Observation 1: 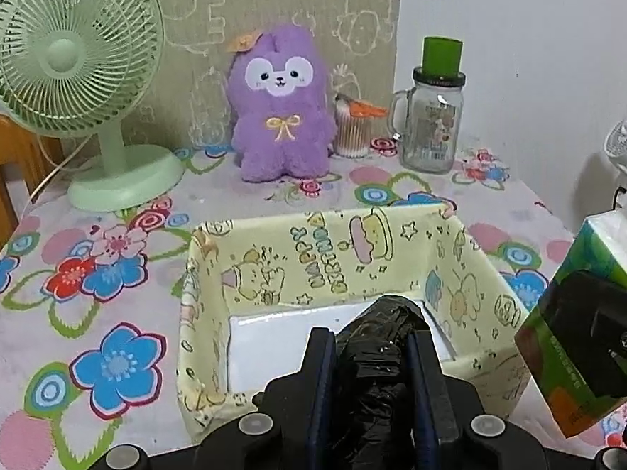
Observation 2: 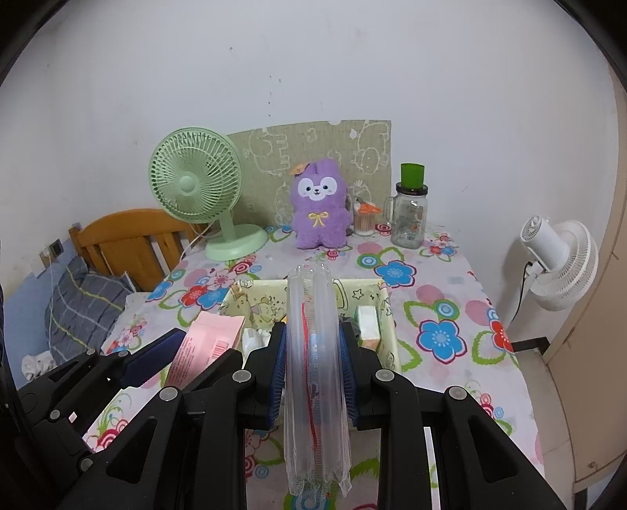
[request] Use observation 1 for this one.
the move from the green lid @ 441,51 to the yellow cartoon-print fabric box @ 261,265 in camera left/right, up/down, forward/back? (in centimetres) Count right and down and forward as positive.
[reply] [-17.7, 25.8, -21.1]
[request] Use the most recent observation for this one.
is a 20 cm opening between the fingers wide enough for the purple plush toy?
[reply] yes
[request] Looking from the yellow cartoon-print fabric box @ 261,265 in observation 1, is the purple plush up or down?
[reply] up
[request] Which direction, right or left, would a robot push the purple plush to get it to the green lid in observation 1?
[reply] right
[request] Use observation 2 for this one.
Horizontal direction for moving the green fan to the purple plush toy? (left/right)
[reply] right
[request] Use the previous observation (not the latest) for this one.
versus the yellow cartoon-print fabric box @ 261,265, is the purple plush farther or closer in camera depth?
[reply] farther
